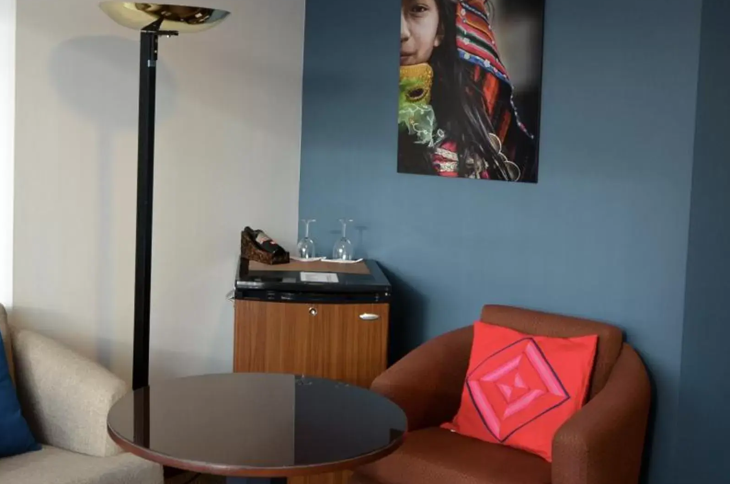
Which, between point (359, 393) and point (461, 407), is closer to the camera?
point (359, 393)

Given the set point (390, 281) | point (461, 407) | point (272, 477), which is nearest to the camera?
point (272, 477)

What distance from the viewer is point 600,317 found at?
11.5ft

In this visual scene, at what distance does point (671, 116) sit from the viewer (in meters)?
3.28

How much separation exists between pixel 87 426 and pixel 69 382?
16 cm

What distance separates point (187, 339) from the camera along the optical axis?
3.90 metres

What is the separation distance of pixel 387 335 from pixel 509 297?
51cm

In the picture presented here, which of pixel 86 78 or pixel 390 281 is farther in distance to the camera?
pixel 390 281

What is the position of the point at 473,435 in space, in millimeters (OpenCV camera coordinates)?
(354, 639, 3244)

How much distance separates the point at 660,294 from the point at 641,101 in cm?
67

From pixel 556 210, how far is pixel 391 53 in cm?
98

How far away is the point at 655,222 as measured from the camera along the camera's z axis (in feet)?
11.0

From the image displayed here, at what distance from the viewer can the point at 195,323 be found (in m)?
3.92

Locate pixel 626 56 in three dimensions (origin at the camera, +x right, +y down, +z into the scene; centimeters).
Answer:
(91, -65, 336)

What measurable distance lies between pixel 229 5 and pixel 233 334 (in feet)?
4.56

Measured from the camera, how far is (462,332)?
142 inches

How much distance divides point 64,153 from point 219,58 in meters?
0.87

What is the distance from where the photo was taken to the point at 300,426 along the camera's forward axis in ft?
8.07

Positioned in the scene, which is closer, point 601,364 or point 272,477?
point 272,477

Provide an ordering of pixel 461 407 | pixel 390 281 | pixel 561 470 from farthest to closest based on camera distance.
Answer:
1. pixel 390 281
2. pixel 461 407
3. pixel 561 470

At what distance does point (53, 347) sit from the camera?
3051 mm

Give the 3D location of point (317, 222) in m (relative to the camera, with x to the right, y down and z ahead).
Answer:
(-0.22, -0.09, 4.26)

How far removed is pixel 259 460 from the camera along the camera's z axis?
218 centimetres
